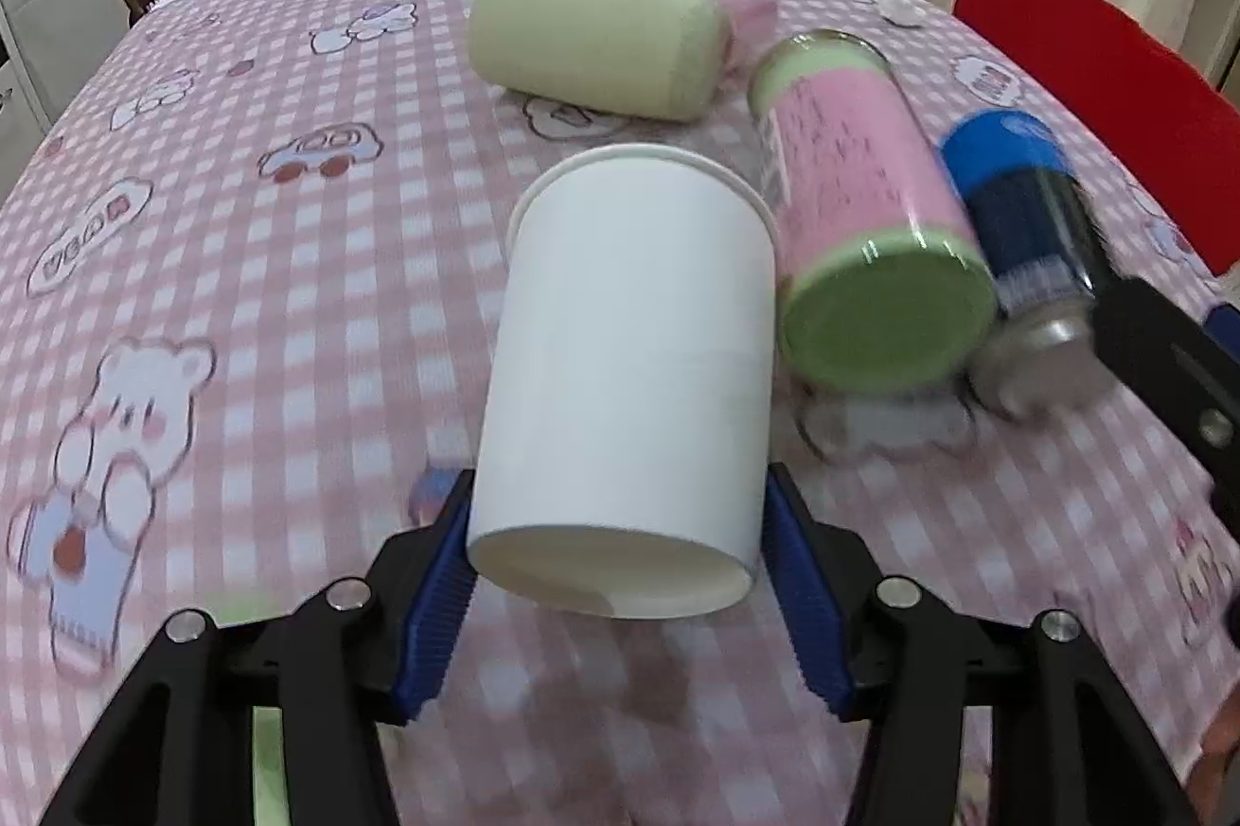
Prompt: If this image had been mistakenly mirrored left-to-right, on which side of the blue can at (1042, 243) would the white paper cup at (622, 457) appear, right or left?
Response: right

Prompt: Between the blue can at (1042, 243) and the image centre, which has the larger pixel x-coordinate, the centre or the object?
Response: the object

